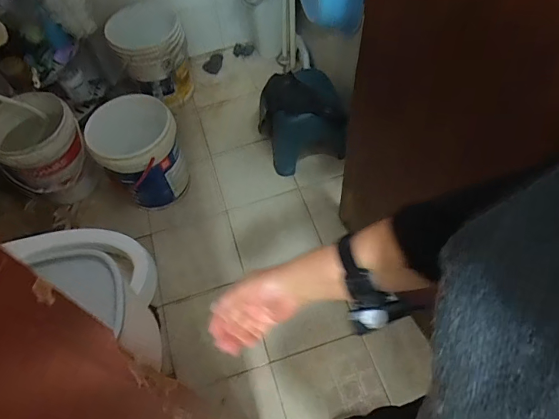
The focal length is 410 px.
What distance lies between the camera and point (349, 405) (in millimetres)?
1195

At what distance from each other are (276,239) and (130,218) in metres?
0.592

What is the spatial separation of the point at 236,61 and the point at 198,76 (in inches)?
8.13

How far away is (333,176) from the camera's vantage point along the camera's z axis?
1634mm

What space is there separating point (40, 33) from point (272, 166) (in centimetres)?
113.8

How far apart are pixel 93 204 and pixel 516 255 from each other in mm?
1629

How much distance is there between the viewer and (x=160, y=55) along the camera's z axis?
70.47 inches

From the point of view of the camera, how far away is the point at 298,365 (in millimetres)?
1260

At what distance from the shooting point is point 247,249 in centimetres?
154.7

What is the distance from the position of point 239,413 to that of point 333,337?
36.0 centimetres

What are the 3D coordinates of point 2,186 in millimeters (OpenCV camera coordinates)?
(-1208, -99, 1769)

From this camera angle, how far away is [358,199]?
1.360m

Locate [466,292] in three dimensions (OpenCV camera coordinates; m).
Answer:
(0.103, 0.046, 0.224)

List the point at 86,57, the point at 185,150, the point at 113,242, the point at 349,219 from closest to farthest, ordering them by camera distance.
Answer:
the point at 113,242 < the point at 349,219 < the point at 185,150 < the point at 86,57

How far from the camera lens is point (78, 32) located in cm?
173.0

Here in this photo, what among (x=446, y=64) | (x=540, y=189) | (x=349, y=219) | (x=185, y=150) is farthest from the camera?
(x=185, y=150)

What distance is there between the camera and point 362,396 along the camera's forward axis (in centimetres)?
120.2

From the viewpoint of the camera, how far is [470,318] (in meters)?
0.222

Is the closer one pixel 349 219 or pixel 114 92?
pixel 349 219

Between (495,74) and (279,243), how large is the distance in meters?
0.934

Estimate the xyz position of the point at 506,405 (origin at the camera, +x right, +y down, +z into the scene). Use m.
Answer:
(0.111, 0.096, 0.199)

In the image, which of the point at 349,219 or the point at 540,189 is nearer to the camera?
the point at 540,189

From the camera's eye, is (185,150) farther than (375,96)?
Yes
